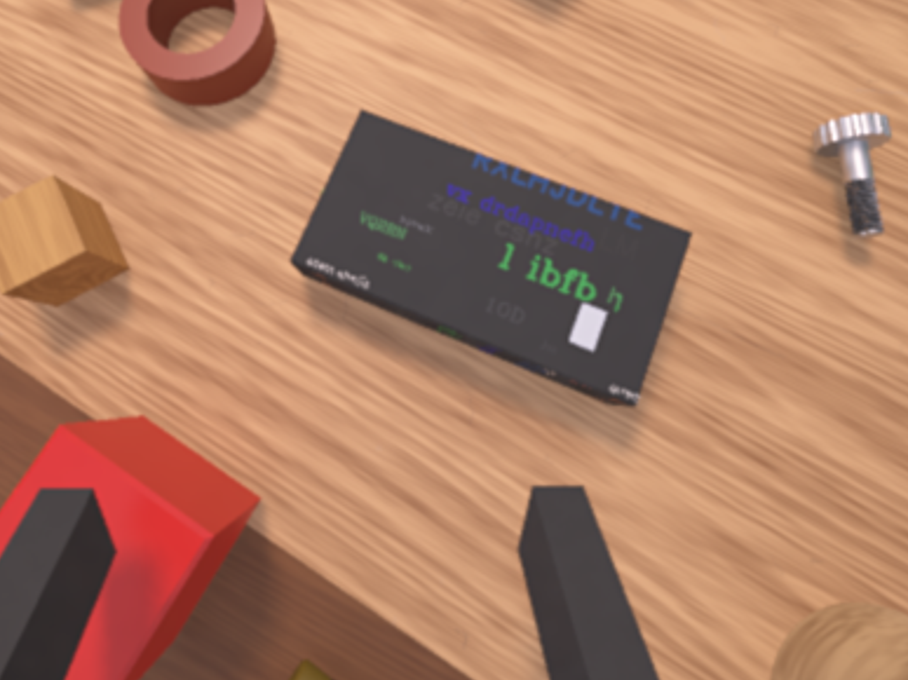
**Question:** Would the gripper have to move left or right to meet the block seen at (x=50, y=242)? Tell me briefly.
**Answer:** For the block seen at (x=50, y=242), it's left.

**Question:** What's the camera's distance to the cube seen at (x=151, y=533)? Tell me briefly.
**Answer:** Roughly 13.1 cm.

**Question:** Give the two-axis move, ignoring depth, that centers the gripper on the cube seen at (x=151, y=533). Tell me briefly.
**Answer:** I'd say 4.0 cm to the left and 1.8 cm down.

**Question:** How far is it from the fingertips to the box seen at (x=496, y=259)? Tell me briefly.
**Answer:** Approximately 8.8 cm.

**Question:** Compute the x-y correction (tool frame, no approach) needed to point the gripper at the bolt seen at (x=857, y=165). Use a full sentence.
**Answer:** 16.7 cm to the right and 4.1 cm up should do it.

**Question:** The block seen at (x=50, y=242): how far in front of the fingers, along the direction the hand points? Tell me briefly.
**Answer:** The block seen at (x=50, y=242): 7.8 cm.

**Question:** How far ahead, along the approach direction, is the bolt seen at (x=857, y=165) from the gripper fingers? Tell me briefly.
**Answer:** 9.4 cm ahead.

